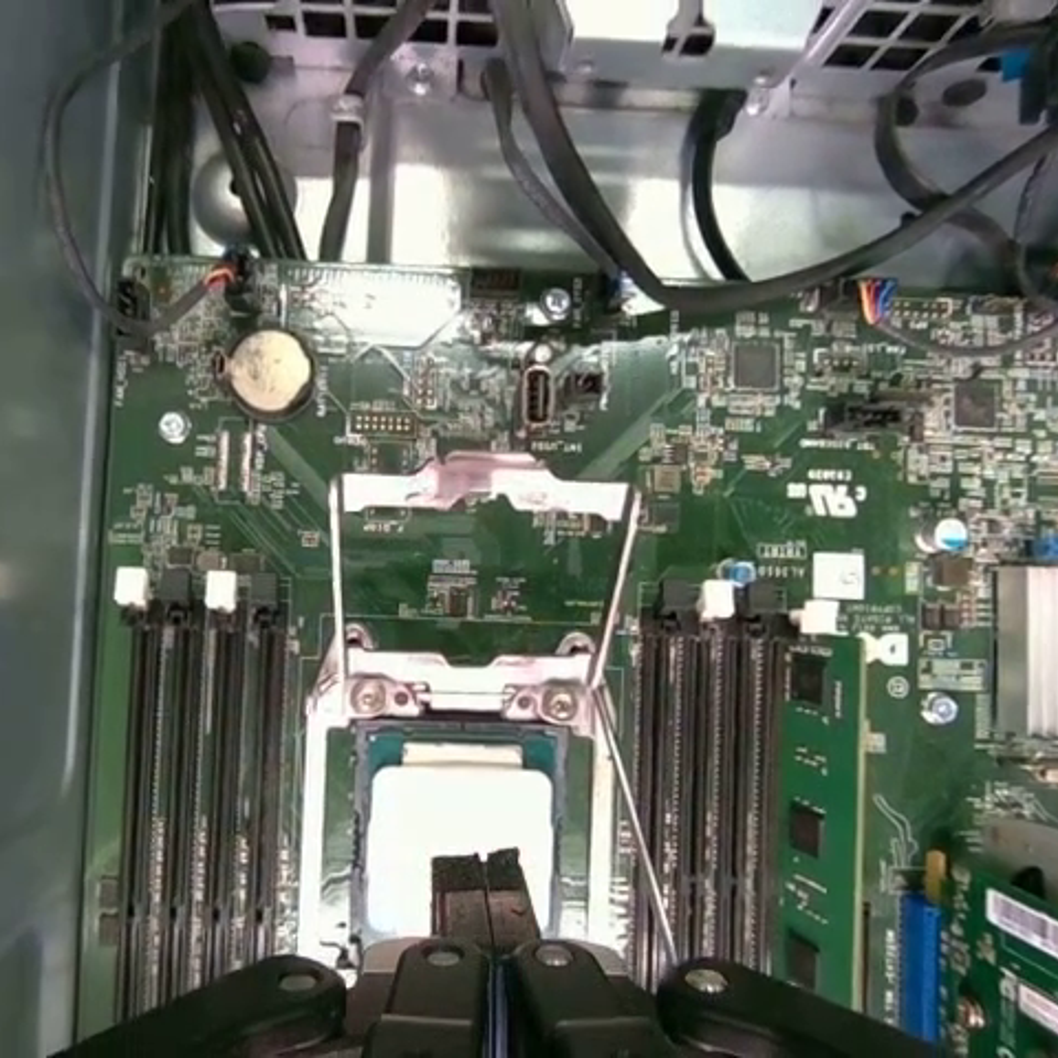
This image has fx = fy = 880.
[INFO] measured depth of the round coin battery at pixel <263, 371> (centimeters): 21.3
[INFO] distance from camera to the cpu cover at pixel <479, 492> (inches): 8.5
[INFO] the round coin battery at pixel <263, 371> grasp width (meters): 0.022
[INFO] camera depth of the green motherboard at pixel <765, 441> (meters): 0.222
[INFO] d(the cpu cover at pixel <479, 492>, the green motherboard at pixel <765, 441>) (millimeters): 75
